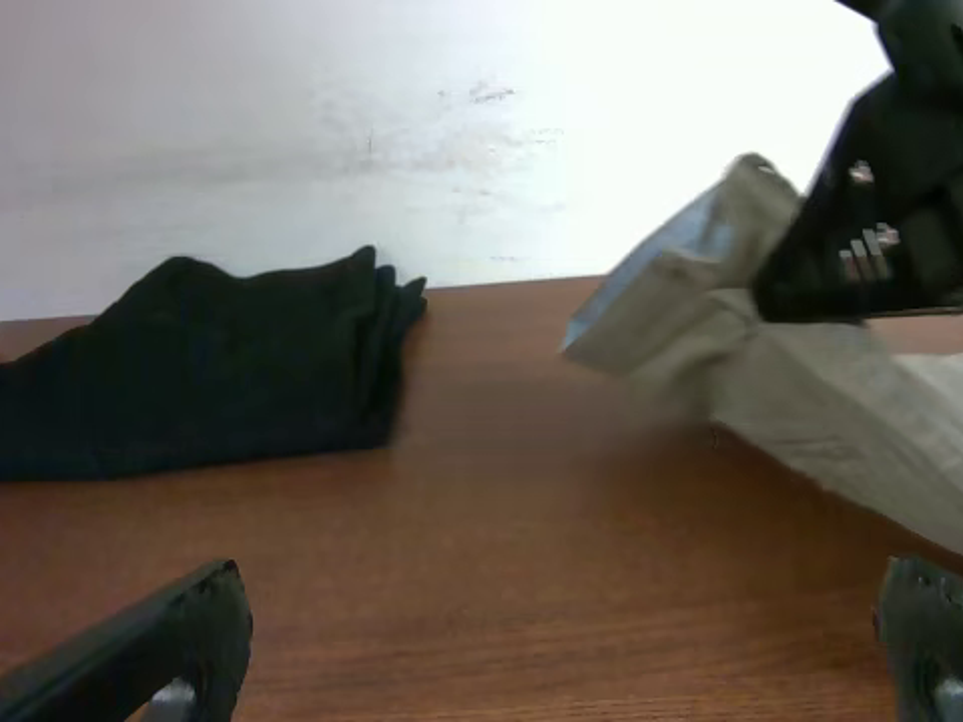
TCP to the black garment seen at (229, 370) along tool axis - 34.8 cm
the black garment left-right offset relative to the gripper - left: 24.6 cm
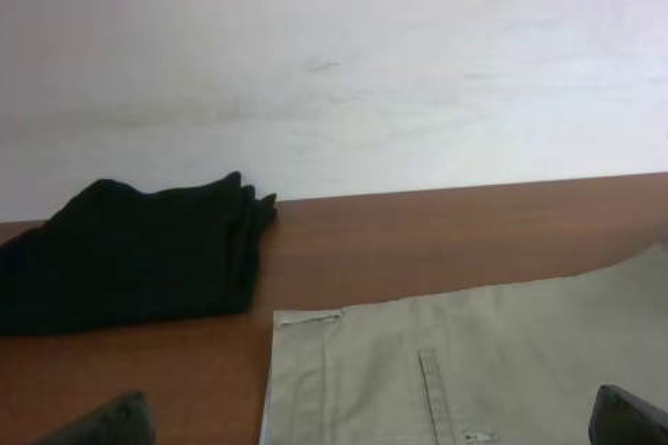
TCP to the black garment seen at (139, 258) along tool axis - 34.8 cm
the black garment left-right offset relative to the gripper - left: 24.6 cm
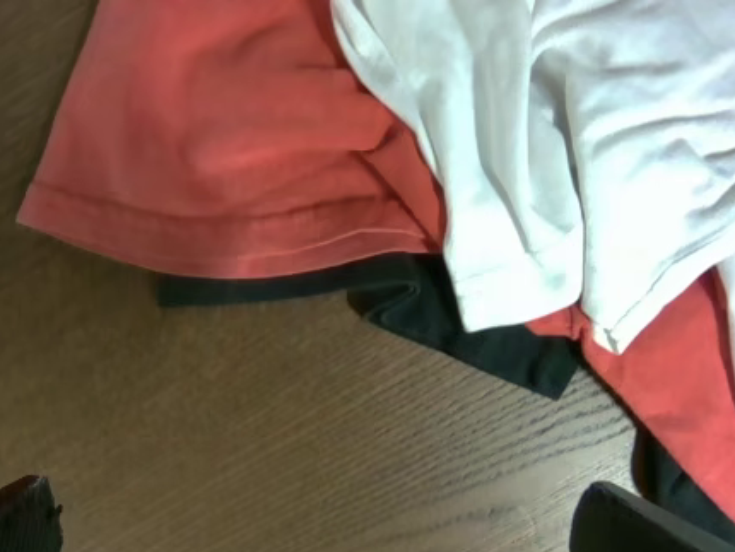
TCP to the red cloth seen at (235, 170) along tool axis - 12.6 cm
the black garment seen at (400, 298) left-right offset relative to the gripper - right: 3.0 cm
